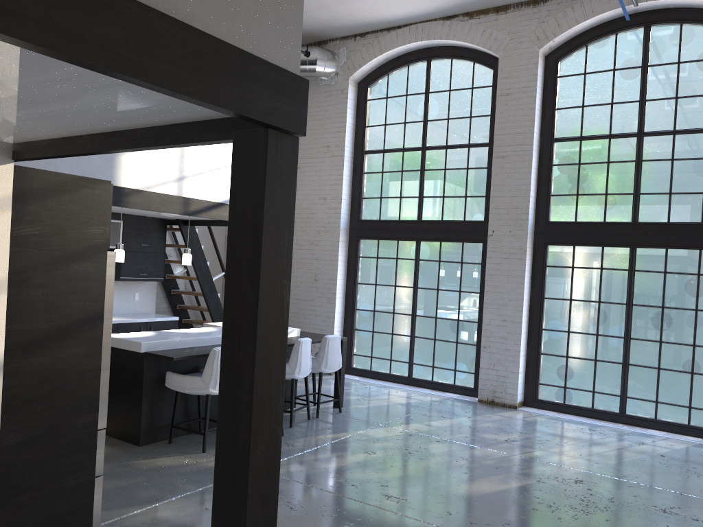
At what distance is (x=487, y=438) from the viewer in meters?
6.54

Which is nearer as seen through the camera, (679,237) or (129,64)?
(129,64)

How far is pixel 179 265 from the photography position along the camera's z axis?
393 inches

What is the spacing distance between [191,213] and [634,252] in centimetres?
535

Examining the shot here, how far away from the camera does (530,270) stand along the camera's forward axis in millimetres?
8185

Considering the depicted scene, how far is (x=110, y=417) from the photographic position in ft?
19.0

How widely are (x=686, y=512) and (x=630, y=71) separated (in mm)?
5364

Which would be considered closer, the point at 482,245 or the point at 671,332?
the point at 671,332

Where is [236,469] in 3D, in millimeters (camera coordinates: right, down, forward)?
(-378, 647, 1999)

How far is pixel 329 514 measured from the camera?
14.1 feet

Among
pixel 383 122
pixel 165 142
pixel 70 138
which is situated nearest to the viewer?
pixel 165 142

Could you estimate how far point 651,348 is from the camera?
7461 millimetres

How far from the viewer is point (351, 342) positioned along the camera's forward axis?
984cm

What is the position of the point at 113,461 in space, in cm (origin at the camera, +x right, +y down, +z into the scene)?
(-200, 159, 512)

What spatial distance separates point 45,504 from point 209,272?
5989mm

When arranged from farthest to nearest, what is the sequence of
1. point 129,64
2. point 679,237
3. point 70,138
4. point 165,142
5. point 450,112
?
1. point 450,112
2. point 679,237
3. point 70,138
4. point 165,142
5. point 129,64

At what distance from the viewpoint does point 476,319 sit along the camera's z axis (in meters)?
8.72

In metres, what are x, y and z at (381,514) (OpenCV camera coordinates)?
(0.21, 1.73, 4.35)

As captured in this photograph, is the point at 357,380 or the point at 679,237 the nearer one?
the point at 679,237

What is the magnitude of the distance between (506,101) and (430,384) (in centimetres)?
416

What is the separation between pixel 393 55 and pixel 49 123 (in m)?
7.65

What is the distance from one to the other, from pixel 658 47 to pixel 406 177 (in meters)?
3.73

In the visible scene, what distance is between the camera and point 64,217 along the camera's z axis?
342 centimetres
